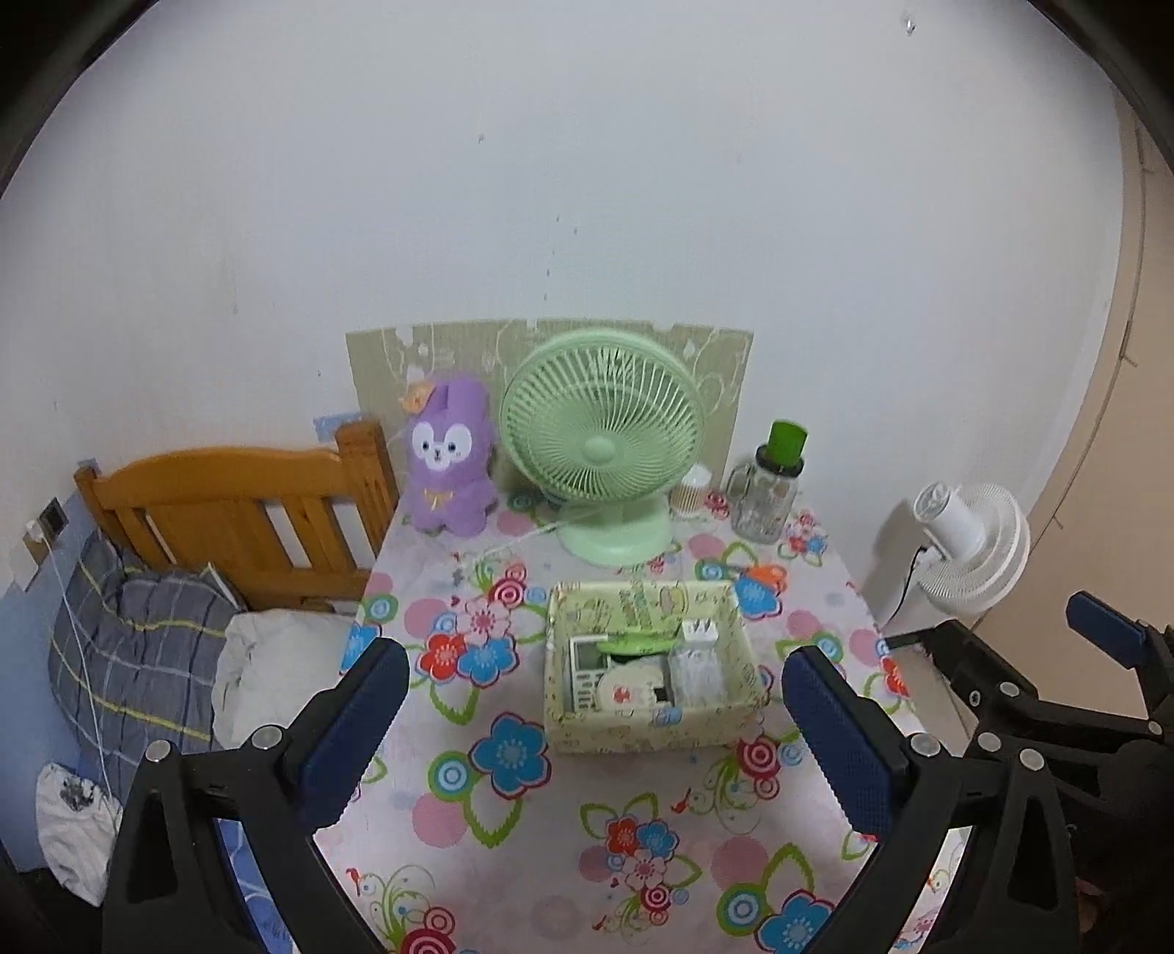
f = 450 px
Q: How long is the purple plush rabbit in actual size? Reply in plain English.
A: Somewhere around 219 mm.
Q: Exceeds 300 mm in width: the green desk fan?
A: No.
Q: Given the box and the purple plush rabbit, return the one farther from the camera. Reply in plain English.
A: That's the purple plush rabbit.
